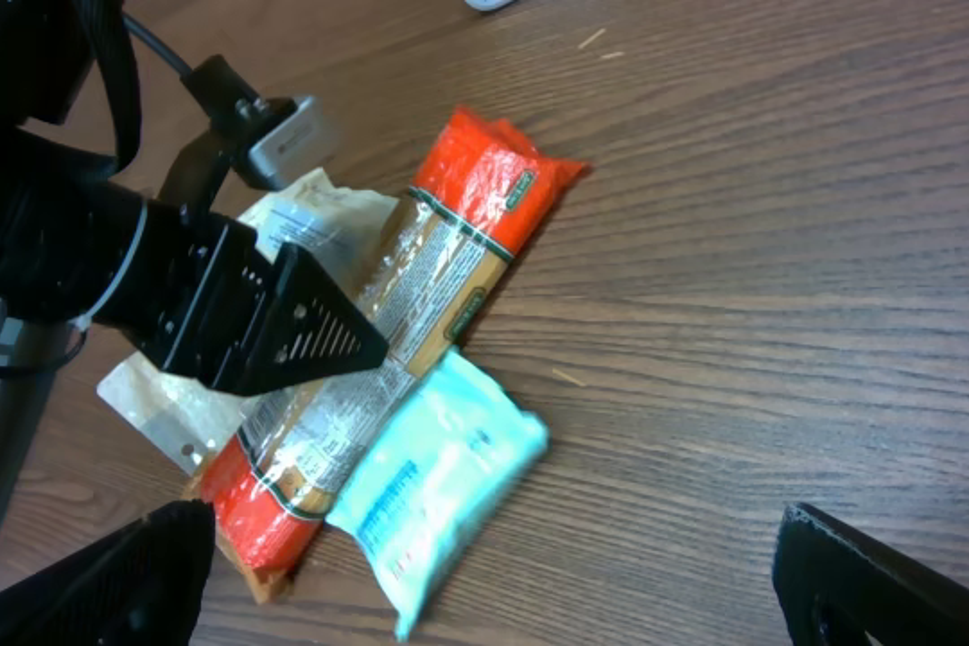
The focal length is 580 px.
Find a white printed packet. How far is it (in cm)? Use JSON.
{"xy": [456, 445], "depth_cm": 28.5}
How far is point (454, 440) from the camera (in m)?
0.287
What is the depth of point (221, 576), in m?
0.379
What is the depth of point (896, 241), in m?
0.238
